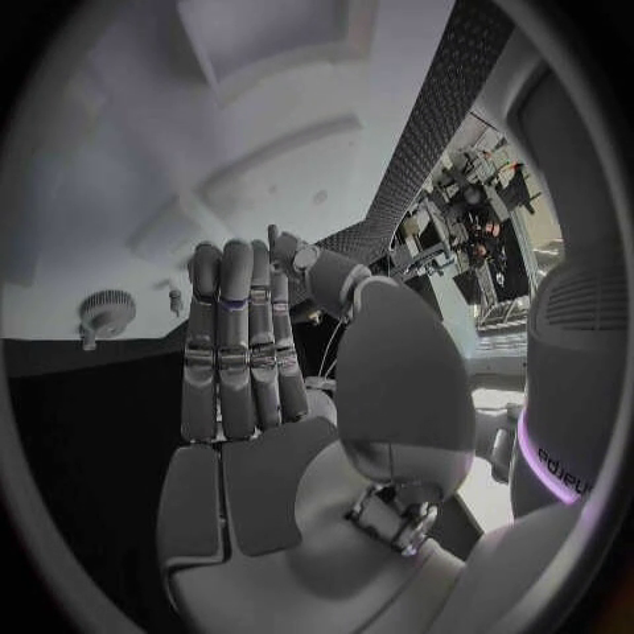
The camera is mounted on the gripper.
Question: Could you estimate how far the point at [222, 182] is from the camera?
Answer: 3.7 inches

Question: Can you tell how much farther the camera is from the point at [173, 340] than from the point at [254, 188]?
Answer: 7.7 inches

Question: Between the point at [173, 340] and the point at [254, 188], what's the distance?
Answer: 13.4 inches

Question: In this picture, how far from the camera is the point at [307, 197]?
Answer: 5.8 inches

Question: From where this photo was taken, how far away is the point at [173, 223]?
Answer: 3.8 inches

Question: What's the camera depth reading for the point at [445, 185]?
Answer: 73.7 inches

